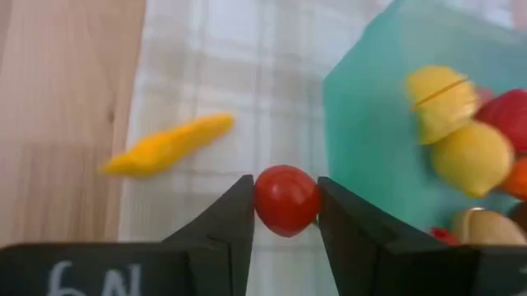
Operator: How many millimetres is the yellow pepper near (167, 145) from the camera along each axis? The axes are x right, y down, z forward; give signed x, y, z.
Robot: (-42, 0, 119)
Operator: Hey, could you tell me where the lemon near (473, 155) sits relative to the gripper camera? Give me x, y, z in millimetres, with the axes defined as x right, y down, z forward.
Robot: (137, 6, 171)
